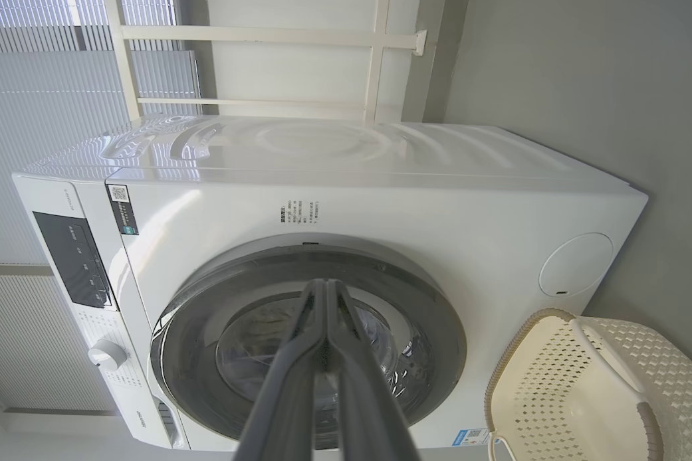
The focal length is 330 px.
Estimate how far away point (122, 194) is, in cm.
36.3
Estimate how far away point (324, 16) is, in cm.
92.9
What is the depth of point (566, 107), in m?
0.535
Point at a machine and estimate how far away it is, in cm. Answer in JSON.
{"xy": [423, 210], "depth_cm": 38.3}
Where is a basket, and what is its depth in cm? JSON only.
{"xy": [588, 396], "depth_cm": 50.0}
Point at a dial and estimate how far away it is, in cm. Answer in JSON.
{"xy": [106, 355], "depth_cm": 48.7}
